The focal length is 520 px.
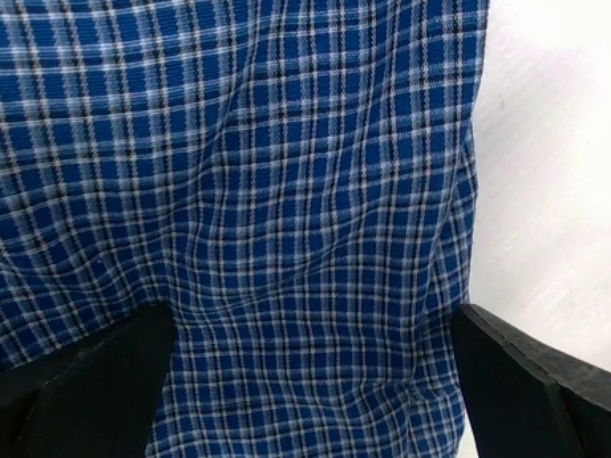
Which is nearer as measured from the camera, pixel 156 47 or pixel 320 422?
pixel 156 47

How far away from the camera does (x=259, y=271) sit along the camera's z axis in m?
0.138

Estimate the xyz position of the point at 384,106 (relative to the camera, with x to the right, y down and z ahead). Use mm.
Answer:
(20, -31, 131)

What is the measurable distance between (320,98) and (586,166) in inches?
3.79

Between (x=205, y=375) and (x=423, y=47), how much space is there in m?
0.106

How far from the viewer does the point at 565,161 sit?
6.47 inches

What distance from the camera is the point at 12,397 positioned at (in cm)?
8.1

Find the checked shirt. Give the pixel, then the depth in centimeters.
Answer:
[287,169], 13.1 centimeters

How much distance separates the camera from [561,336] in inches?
7.25

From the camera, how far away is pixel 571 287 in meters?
0.179

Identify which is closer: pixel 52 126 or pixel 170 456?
pixel 52 126

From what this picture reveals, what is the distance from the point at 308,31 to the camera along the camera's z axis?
0.410 ft

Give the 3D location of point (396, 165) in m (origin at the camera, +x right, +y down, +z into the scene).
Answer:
(0.023, -0.016, 0.132)

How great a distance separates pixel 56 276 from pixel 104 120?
0.042 m

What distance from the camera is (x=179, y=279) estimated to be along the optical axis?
0.139 metres

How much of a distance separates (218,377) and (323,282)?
4.2cm

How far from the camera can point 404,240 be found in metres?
0.138

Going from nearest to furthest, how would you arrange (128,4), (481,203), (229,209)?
(128,4), (229,209), (481,203)
